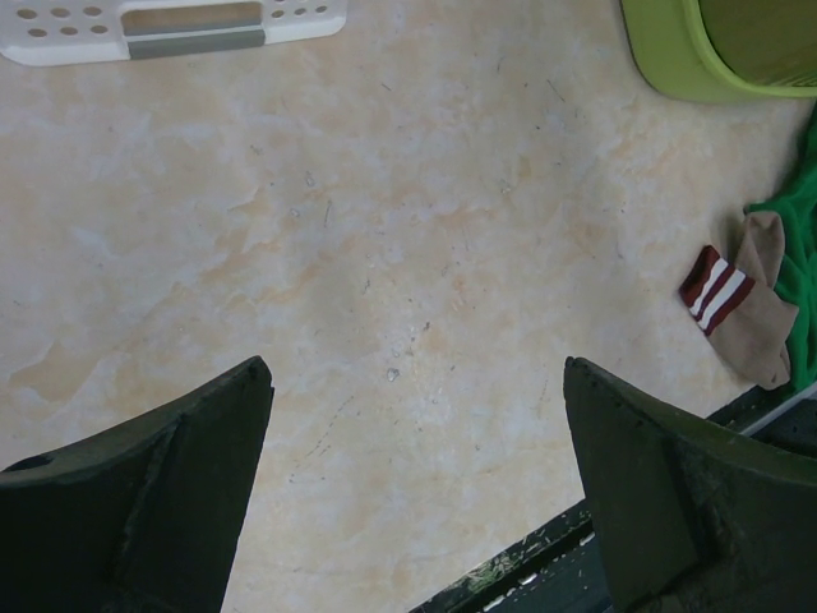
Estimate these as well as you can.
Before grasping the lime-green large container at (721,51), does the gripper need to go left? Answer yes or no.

No

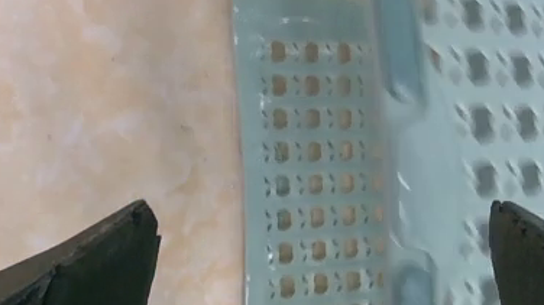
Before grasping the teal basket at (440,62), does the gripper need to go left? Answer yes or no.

No

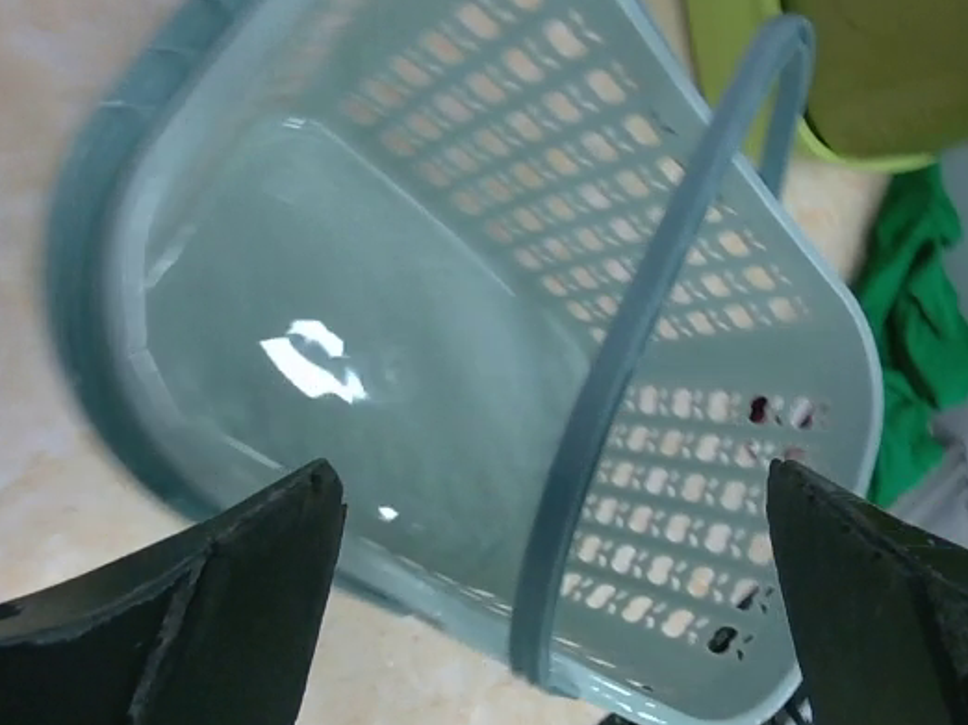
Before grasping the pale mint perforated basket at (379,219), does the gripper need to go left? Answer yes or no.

Yes

